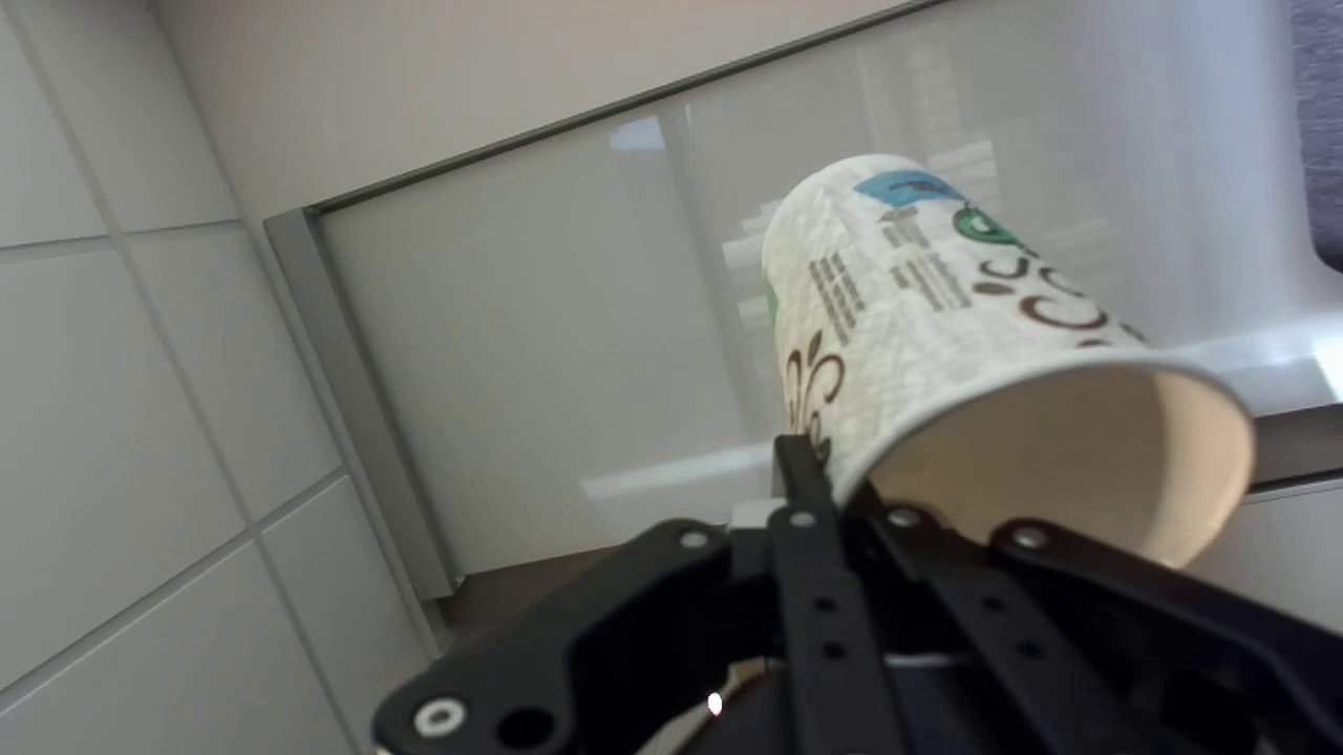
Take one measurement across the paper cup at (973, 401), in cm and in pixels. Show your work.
Real size ≈ 12.4 cm
Edge pixels: (764, 249), (1190, 559)
Apparent size = √((1190 - 764)² + (559 - 249)²) = 527 px
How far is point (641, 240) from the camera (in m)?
1.405
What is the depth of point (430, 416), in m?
1.540
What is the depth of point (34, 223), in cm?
103.6
